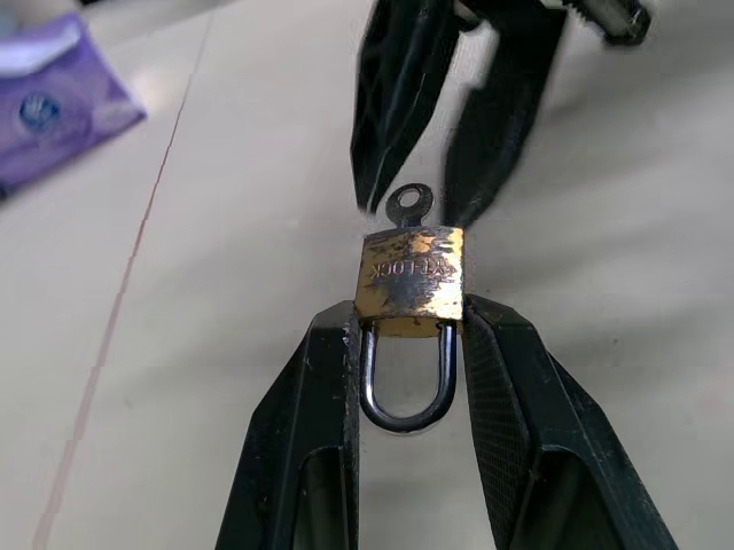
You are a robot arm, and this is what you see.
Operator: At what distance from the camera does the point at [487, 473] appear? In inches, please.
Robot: It's 3.0 inches away.
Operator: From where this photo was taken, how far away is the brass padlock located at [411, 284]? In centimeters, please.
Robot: Close to 9.3 centimeters.
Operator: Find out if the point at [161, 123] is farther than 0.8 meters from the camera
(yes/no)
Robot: no
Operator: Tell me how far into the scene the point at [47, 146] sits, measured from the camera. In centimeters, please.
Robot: Estimated at 33.2 centimeters.
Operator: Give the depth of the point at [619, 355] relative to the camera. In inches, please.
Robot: The camera is 5.8 inches from the point at [619, 355].
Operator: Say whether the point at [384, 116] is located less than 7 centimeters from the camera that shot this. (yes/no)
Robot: no
